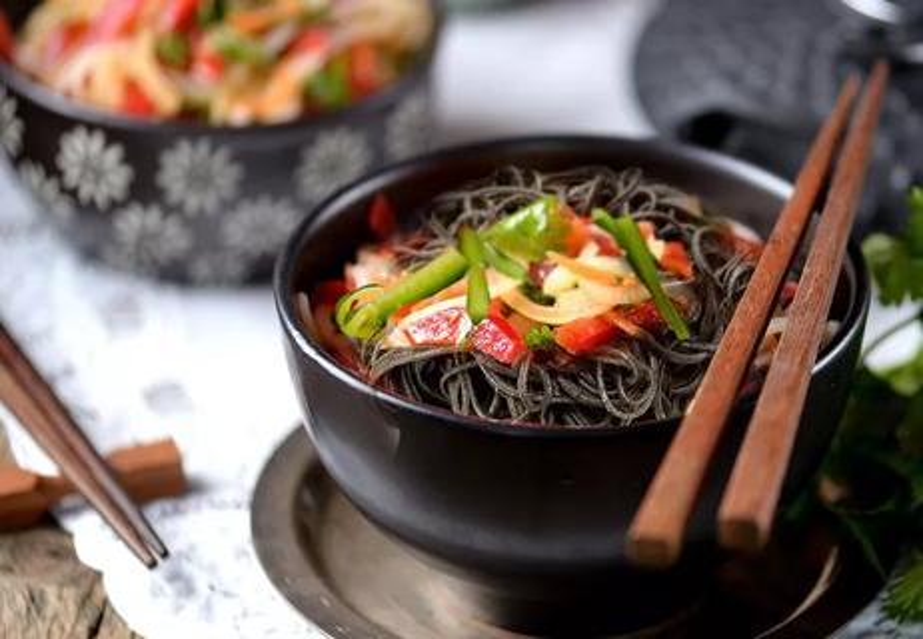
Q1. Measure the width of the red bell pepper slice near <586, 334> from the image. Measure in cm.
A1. 0.8 cm.

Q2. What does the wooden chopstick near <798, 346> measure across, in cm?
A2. 0.8 cm.

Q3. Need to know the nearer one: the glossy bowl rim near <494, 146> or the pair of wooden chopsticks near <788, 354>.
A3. The pair of wooden chopsticks.

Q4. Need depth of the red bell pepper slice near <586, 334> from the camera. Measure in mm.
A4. 554 mm.

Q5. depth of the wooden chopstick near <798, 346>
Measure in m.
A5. 0.509 m.

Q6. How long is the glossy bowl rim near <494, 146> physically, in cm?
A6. 15.2 cm.

